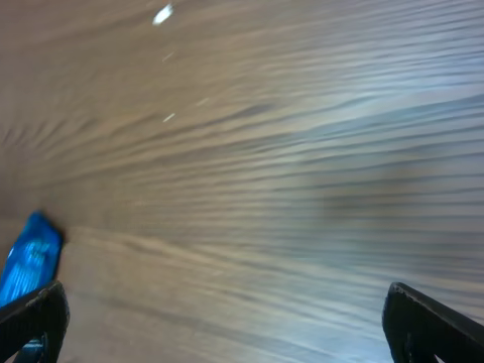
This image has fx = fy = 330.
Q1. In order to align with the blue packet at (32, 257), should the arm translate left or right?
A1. left

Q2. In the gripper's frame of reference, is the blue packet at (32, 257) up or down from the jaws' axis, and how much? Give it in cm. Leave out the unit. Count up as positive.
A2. -15.3

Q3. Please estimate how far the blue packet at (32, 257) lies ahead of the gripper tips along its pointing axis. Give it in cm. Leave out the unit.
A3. 21.4

